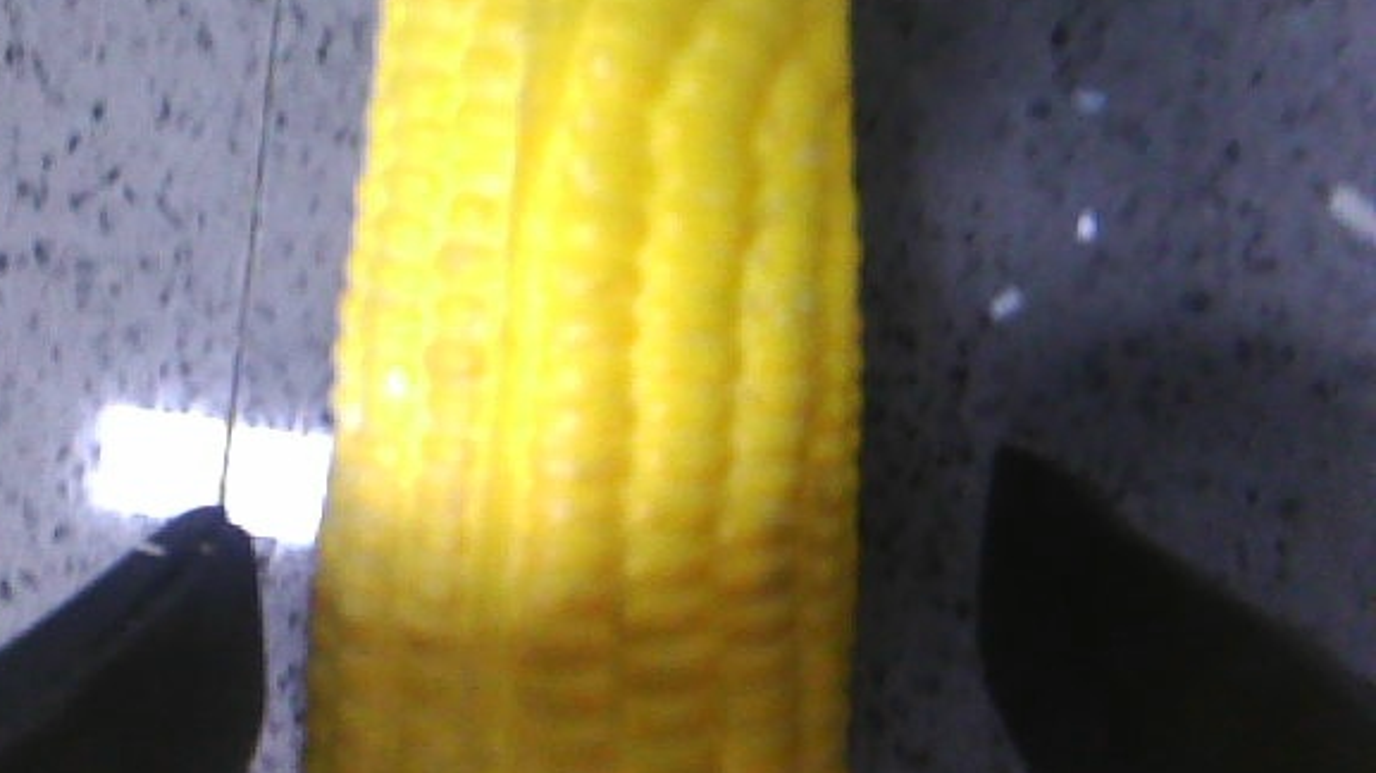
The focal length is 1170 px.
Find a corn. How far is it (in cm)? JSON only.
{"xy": [590, 569], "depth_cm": 9.3}
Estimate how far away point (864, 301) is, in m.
0.14
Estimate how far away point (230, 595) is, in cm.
11.2
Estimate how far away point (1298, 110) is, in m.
0.13
